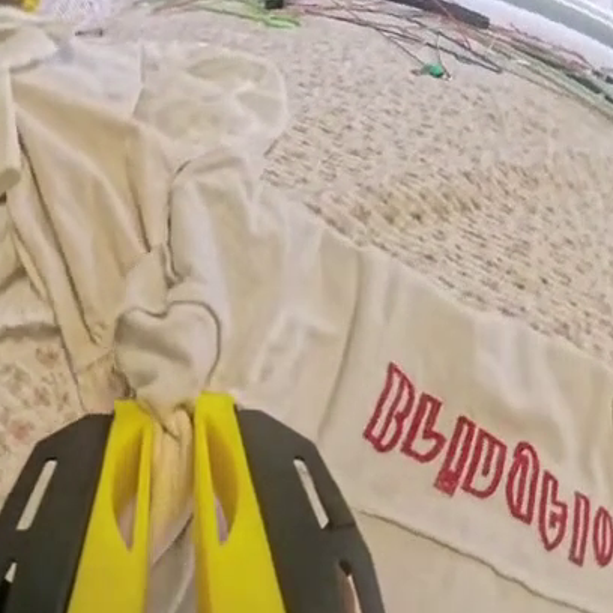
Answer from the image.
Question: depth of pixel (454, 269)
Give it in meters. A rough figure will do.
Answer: Approximately 0.36 m

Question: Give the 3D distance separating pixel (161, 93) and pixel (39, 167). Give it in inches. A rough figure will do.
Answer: Approximately 6 in

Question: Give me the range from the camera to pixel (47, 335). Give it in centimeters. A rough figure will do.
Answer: Approximately 26 cm

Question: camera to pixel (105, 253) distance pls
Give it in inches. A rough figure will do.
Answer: Approximately 11 in

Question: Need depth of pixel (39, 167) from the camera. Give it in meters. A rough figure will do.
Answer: Approximately 0.29 m

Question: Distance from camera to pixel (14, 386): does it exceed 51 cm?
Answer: No

